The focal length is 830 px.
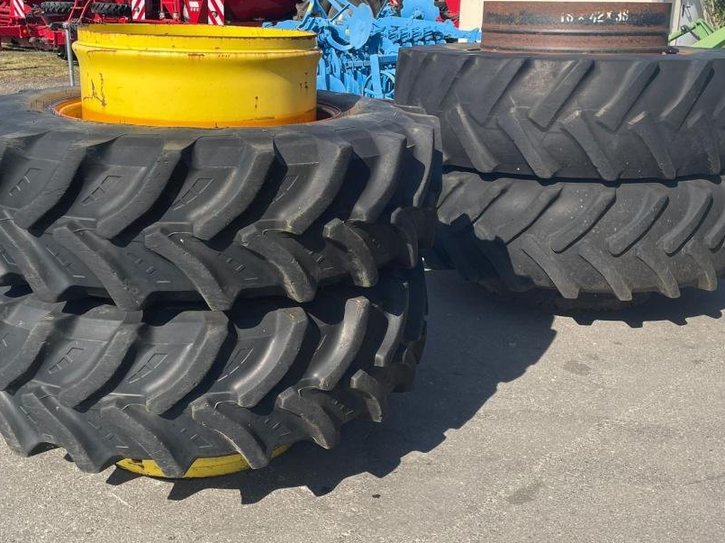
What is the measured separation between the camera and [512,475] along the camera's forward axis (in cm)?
278

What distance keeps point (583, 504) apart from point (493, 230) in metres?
1.62

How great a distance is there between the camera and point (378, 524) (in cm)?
251

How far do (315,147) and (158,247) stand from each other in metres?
0.49

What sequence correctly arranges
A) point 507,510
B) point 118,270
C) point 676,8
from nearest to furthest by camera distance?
1. point 118,270
2. point 507,510
3. point 676,8

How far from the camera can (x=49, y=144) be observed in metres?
2.19

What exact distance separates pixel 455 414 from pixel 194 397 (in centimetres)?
120

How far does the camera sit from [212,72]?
239 centimetres

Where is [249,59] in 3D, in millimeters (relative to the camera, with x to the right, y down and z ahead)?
(-333, -620, 2404)

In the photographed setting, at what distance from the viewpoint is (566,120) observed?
12.2 ft

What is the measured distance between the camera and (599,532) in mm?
2486

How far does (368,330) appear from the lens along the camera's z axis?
2469mm

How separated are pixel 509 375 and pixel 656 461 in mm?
775

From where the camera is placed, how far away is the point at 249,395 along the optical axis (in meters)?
2.30

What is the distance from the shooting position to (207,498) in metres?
2.62

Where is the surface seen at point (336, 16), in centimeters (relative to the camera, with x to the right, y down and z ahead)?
(-29, -282, 905)

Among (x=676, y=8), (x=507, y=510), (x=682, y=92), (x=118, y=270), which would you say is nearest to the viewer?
(x=118, y=270)

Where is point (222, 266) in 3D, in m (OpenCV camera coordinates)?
(-0.37, -0.01, 2.20)

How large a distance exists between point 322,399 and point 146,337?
53cm

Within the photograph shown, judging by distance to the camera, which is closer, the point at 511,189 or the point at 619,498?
the point at 619,498

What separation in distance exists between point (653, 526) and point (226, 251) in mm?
1498

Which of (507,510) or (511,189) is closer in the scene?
(507,510)
